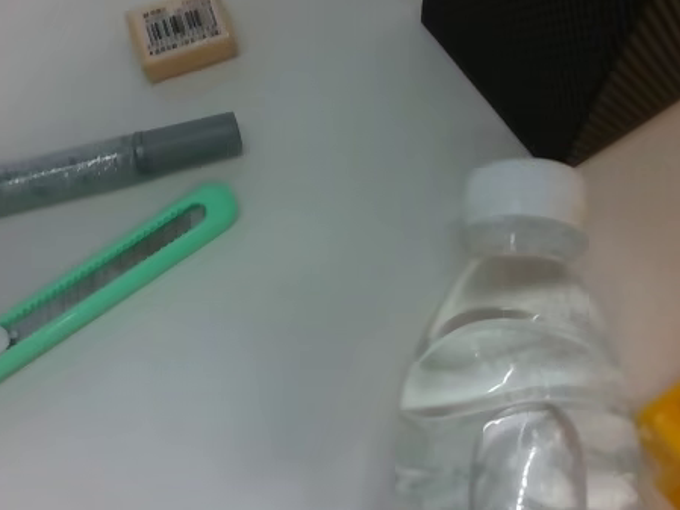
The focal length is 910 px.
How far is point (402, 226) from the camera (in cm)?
28.3
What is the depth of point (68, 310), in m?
0.276
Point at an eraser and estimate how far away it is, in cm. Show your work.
Pixel: (182, 35)
Opposite edges: (135, 48), (229, 19)
Span in the image = √((229 - 135)² + (48 - 19)²) = 98 px
Physical span ≈ 3.2 cm
Distance = focal length × physical span / span in the image = 910 × 3.2 / 98 = 29.7 cm
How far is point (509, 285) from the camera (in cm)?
22.4
